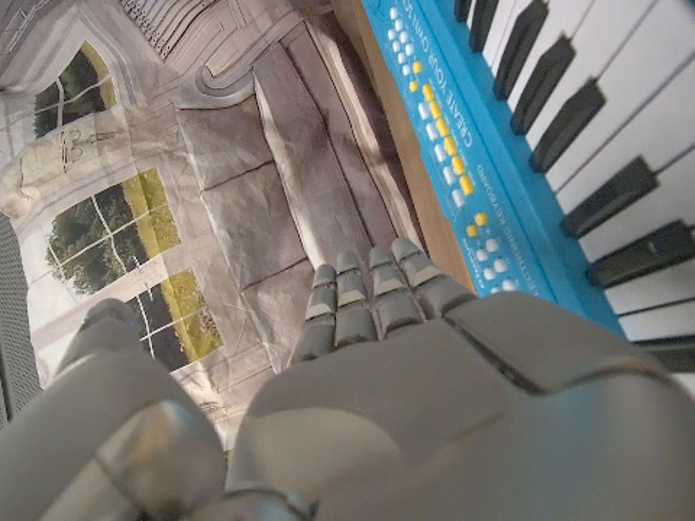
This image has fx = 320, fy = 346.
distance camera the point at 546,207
It's 5.8 in away.
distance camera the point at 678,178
It's 3.9 in away.
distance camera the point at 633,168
It's 4.3 in away.
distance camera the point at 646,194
It's 4.3 in away.
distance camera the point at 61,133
It's 23.8 in away.
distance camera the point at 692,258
It's 4.0 in away.
